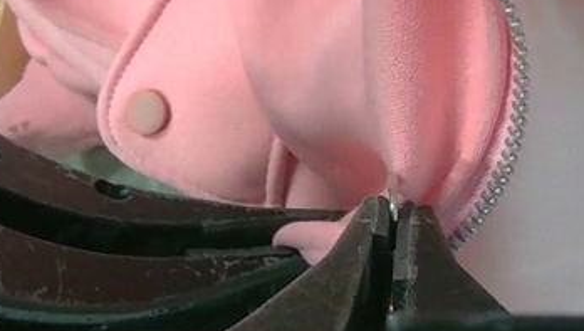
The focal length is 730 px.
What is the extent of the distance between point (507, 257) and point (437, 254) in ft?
0.245

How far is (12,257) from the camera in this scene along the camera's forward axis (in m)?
0.163

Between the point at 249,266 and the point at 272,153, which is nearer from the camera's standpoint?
the point at 249,266

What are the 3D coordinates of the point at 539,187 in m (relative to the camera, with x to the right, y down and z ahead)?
(0.061, 0.005, 0.172)

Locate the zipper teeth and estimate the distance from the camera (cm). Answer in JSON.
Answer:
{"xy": [521, 76], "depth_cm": 13.6}

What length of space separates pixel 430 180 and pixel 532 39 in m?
0.050

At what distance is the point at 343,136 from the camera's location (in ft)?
0.668

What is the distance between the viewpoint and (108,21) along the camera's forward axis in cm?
32.5

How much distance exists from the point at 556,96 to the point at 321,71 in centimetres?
6.6

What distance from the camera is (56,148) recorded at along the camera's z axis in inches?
15.56

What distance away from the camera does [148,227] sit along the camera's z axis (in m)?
0.196

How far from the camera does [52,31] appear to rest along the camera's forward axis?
34.4 cm

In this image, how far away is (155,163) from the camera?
0.259 m

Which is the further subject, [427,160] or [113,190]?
[113,190]

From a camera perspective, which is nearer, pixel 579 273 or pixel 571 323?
pixel 571 323

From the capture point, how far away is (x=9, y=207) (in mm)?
178

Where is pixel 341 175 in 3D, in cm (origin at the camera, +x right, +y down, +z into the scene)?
(1.5, 0.3, 21.7)

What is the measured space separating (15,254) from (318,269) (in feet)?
0.263
